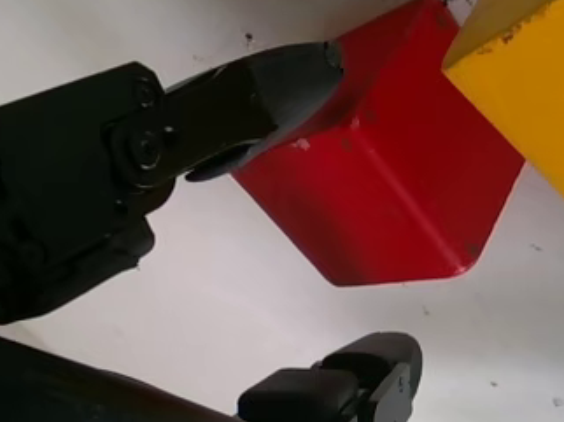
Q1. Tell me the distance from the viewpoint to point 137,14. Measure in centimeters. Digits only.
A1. 22.7

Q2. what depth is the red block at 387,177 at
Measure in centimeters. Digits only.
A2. 14.6

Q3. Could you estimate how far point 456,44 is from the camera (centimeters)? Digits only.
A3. 12.5

